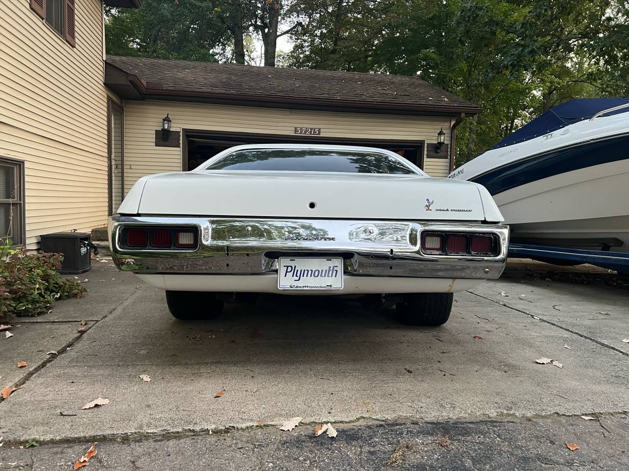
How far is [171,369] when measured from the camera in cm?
260

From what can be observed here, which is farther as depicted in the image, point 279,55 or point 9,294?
point 279,55

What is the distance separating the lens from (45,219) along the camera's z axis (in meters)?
6.32

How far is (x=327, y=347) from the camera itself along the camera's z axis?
3055 millimetres

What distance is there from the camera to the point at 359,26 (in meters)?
21.3

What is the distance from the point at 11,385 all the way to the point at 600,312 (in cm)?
504

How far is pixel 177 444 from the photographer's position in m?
1.83

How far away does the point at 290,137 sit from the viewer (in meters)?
10.4

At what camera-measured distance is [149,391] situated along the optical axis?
229cm

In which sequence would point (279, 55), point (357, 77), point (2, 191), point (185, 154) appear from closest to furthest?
point (2, 191), point (185, 154), point (357, 77), point (279, 55)

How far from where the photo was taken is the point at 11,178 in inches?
219

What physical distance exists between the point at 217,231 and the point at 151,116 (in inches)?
338

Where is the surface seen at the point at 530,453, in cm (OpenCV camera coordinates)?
(94, 95, 183)

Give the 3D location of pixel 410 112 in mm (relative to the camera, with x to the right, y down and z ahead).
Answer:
(2379, -3070, 10430)

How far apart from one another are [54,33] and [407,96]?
772 centimetres

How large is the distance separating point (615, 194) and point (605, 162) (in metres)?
0.38

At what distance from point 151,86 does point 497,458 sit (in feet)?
31.3

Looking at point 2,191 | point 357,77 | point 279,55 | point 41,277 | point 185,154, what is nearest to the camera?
point 41,277

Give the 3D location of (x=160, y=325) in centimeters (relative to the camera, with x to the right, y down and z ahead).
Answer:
(-128, 75, 347)

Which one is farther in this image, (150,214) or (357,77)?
(357,77)

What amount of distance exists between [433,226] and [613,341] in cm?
218

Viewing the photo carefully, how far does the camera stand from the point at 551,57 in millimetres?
11609

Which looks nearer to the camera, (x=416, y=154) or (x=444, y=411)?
(x=444, y=411)
